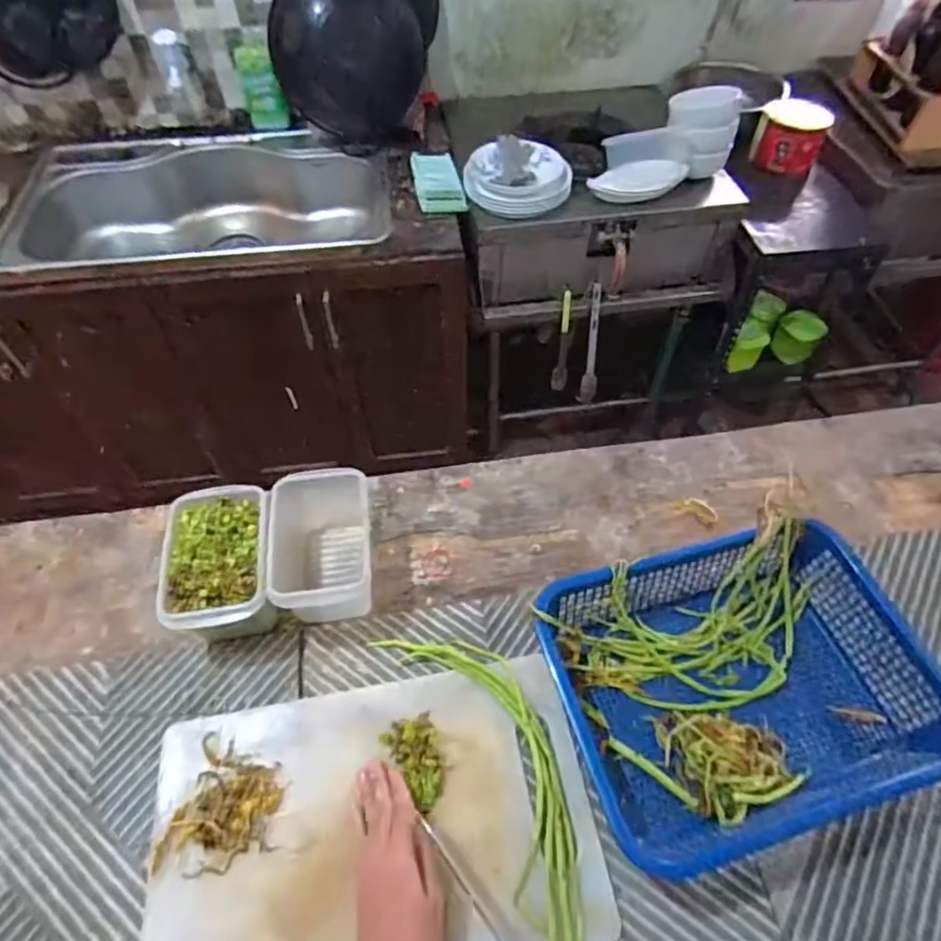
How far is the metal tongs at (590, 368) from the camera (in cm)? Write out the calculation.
Edge pixels: (600, 282), (585, 404)
Actual size ≈ 28.2 cm
Apparent size = sqrt((600 - 585)^2 + (404 - 282)^2) = 123 px
Focal length ≈ 610 px
Depth = focal length * actual size / apparent size = 610 * 28.2 / 123 = 139.9 cm
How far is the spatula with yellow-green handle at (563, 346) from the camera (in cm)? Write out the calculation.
Edge pixels: (567, 288), (557, 391)
Actual size ≈ 24.0 cm
Apparent size = sqrt((567 - 557)^2 + (391 - 288)^2) = 103 px
Depth = focal length * actual size / apparent size = 610 * 24.0 / 103 = 142.1 cm
